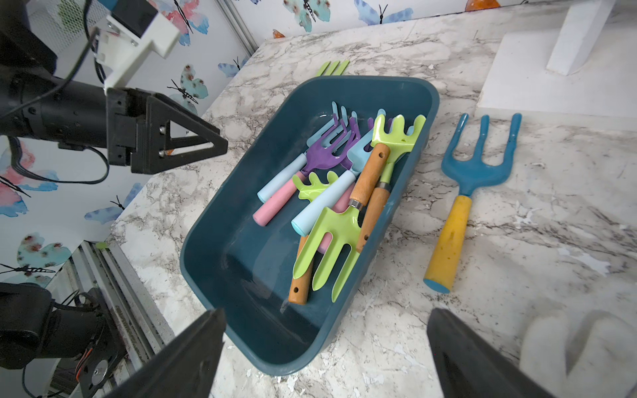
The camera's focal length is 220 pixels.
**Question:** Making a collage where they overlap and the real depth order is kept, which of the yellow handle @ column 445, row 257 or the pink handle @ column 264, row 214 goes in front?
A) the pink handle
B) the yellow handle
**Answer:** B

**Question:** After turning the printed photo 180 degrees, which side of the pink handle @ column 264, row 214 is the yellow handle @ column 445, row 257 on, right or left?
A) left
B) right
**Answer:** A

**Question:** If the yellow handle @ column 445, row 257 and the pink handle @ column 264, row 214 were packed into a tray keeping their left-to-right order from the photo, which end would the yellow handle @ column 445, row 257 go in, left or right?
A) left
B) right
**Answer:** B

